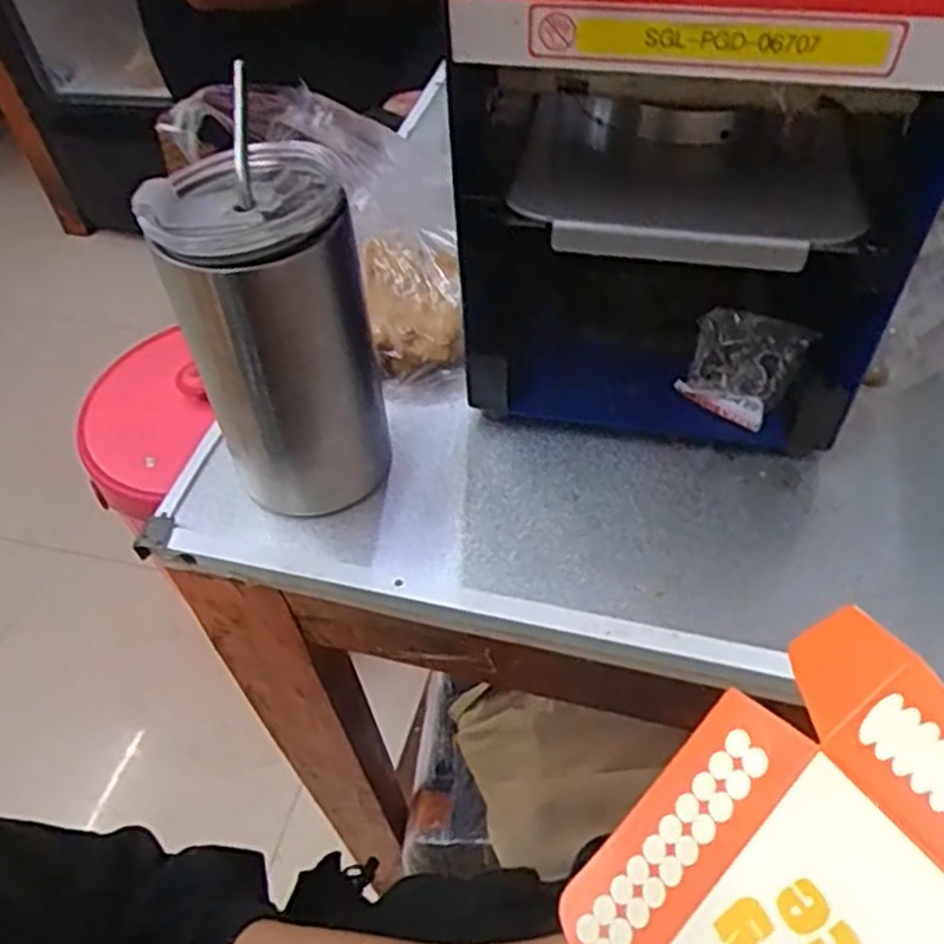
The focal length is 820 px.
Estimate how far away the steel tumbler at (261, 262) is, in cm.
40.5
